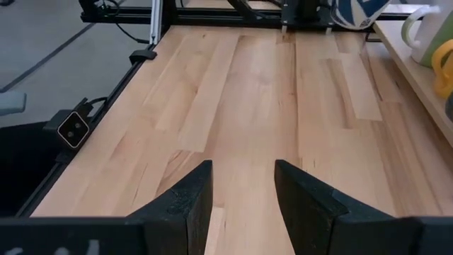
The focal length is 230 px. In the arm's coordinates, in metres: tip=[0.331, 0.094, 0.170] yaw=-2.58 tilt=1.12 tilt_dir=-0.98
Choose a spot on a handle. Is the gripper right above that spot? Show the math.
Handle: pixel (442, 89)
Where the gripper would land: below the image
Gap right in the image ≈ 0.297 m
Gap up in the image ≈ 0.207 m
Image right, in the arm's axes = (cos(yaw), sin(yaw)) = (cos(-2.58), sin(-2.58)) = (-0.846, -0.533)
Image up, in the arm's axes = (-sin(yaw), cos(yaw)) = (0.533, -0.846)
Move = gap right * image right + gap up * image up = 0.297 * (-0.846, -0.533) + 0.207 * (0.533, -0.846) = (-0.141, -0.333) m
Target = tip + move = (0.331, 0.094) + (-0.141, -0.333) = (0.190, -0.239) m
Length of the move = sqrt((-0.141)^2 + (-0.333)^2) = 0.362 m
Lined up (within 0.02 m)? 0.362 >= 0.02, so no
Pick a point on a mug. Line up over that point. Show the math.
Mug: pixel (442, 64)
Where the gripper would land: below the image
Gap right in the image ≈ 0.294 m
Gap up in the image ≈ 0.229 m
Image right, in the arm's axes = (cos(yaw), sin(yaw)) = (cos(-2.58), sin(-2.58)) = (-0.846, -0.533)
Image up, in the arm's axes = (-sin(yaw), cos(yaw)) = (0.533, -0.846)
Move = gap right * image right + gap up * image up = 0.294 * (-0.846, -0.533) + 0.229 * (0.533, -0.846) = (-0.127, -0.350) m
Target = tip + move = (0.331, 0.094) + (-0.127, -0.350) = (0.204, -0.256) m
Length of the move = sqrt((-0.127)^2 + (-0.350)^2) = 0.372 m
Lined up before the move (within 0.02 m)? 0.372 >= 0.02, so no
